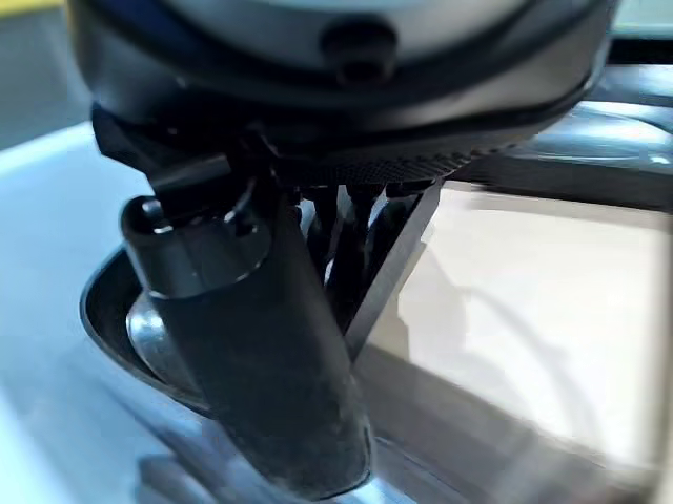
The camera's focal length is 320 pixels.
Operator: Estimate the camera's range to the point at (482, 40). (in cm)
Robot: The camera is 4.5 centimeters from the point at (482, 40).
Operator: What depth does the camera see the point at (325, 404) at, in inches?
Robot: It's roughly 2.8 inches from the lens.
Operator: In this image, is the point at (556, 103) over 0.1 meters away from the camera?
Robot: No.
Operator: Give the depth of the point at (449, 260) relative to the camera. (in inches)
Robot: Looks like 7.6 inches.
